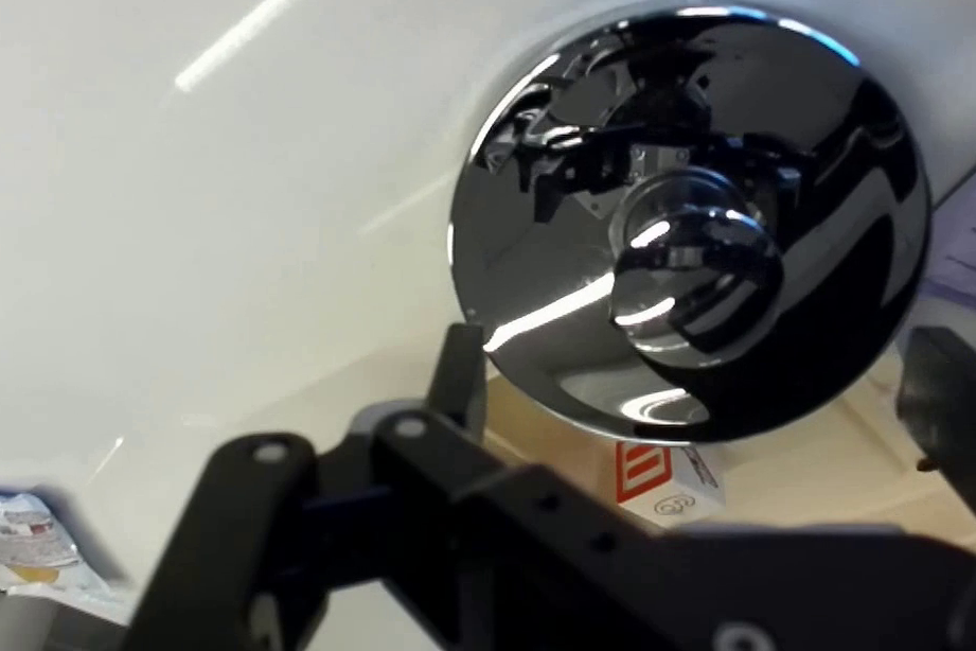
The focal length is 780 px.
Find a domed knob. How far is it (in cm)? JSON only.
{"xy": [696, 257], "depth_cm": 19.6}
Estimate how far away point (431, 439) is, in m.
0.113
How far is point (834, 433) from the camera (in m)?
0.311
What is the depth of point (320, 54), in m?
0.210
